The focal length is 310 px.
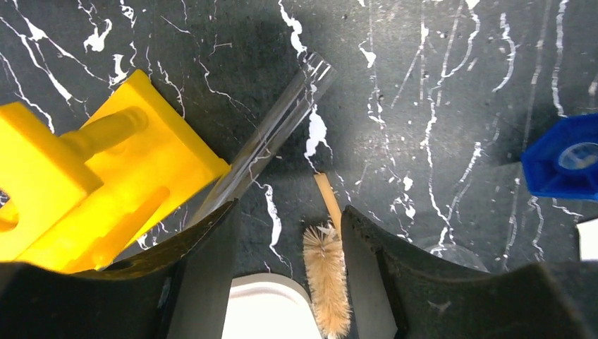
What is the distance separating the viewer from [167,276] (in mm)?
68

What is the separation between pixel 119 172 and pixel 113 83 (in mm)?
54

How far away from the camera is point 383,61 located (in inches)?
6.69

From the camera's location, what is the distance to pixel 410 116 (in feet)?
0.594

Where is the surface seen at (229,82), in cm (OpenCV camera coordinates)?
(-3.7, -5.3, 17.8)

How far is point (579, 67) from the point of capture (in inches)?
6.54

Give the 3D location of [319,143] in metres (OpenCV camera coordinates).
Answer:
(0.016, -0.018, 0.190)

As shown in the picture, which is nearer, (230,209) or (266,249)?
(230,209)

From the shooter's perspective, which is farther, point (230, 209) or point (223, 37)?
point (223, 37)

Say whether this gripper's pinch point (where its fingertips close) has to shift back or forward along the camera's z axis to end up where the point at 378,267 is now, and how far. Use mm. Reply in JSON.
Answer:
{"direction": "back", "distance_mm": 62}

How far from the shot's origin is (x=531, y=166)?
0.582 ft

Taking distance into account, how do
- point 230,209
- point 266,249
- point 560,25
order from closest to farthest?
point 230,209
point 560,25
point 266,249

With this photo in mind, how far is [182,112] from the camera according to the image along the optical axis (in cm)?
18.6

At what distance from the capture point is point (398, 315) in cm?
7.2

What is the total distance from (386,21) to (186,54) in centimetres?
11.2

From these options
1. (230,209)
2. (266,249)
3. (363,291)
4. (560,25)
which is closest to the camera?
(363,291)

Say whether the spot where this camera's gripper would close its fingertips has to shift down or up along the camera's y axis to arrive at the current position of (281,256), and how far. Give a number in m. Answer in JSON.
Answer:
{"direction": "down", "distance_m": 0.044}

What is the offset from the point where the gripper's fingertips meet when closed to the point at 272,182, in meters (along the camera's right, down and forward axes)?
(-0.012, -0.011, 0.053)

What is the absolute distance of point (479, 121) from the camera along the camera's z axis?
0.591ft

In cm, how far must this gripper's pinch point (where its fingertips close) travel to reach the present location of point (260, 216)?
6.7

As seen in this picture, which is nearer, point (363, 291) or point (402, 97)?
point (363, 291)

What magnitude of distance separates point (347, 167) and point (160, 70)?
4.99 inches

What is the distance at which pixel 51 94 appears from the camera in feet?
0.609

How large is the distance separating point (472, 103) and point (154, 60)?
18.6 centimetres

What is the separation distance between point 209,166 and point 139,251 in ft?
0.332

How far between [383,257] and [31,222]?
0.124 meters

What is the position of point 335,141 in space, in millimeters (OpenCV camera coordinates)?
(26, -19, 189)
